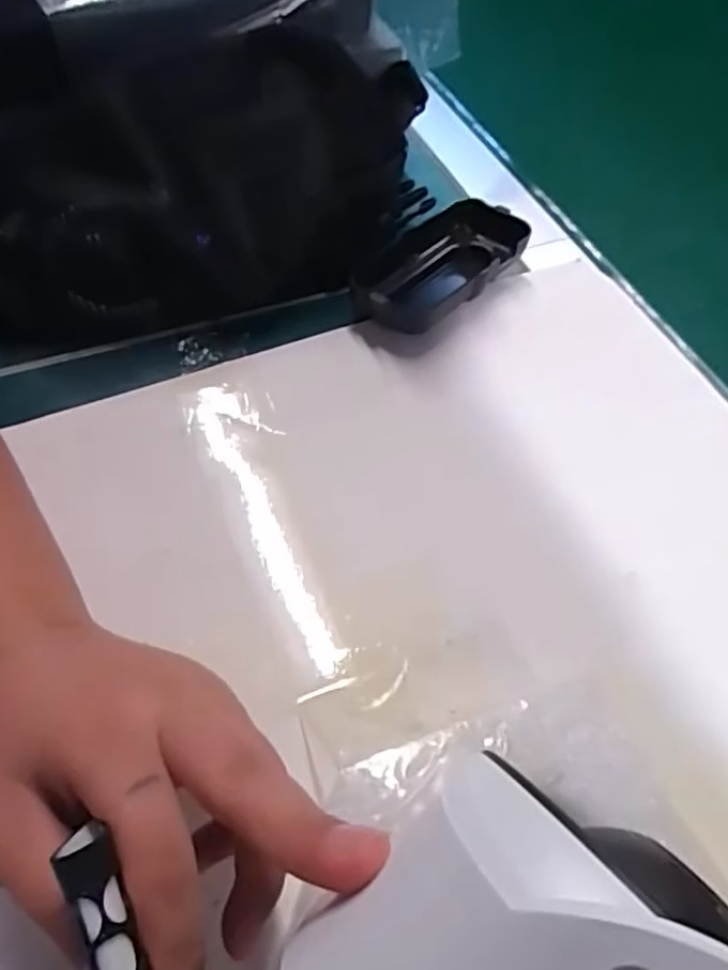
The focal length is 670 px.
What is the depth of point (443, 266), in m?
0.363
